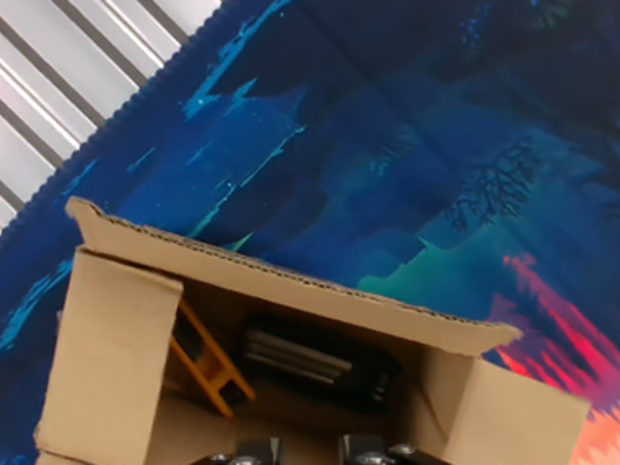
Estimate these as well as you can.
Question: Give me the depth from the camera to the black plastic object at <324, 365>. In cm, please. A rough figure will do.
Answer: 49 centimeters.

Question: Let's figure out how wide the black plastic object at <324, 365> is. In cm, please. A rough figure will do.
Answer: 5 centimeters.

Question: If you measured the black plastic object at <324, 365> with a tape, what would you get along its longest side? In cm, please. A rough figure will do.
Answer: 11 centimeters.

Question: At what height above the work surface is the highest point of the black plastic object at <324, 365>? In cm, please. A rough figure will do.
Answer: 3 centimeters.

